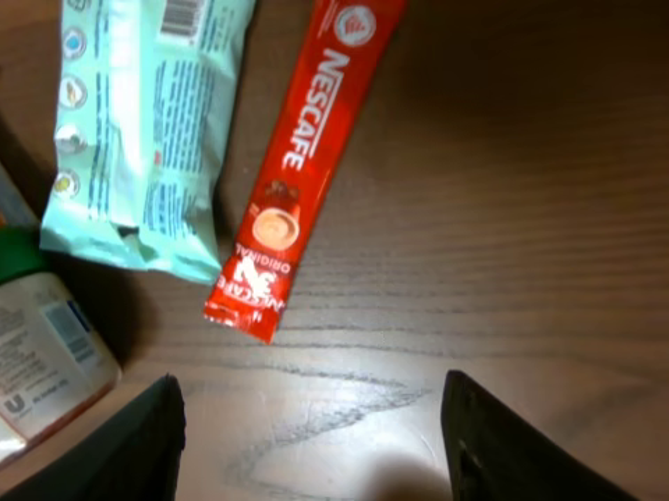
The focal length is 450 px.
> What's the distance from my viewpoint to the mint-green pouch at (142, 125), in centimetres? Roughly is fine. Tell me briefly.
Roughly 17 centimeters from the viewpoint.
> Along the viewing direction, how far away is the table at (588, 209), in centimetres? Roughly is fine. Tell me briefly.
The camera is 18 centimeters from the table at (588, 209).
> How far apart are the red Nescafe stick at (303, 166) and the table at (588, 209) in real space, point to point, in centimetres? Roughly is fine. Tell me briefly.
Close to 11 centimeters.
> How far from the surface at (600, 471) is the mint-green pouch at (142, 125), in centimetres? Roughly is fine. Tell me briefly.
24 centimeters or so.
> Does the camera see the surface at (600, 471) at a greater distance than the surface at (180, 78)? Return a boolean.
true
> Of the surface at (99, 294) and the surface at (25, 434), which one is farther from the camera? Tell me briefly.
I think the surface at (99, 294).
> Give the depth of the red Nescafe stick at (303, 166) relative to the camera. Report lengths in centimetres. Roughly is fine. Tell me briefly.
18 centimeters or so.
